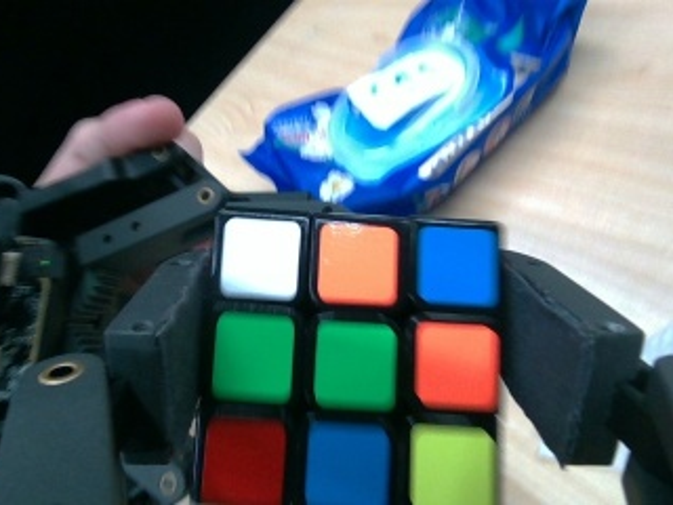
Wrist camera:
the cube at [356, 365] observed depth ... 8 cm
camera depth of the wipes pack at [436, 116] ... 27 cm
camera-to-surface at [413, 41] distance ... 30 cm
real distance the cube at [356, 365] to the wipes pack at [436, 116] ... 21 cm
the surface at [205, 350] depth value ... 8 cm
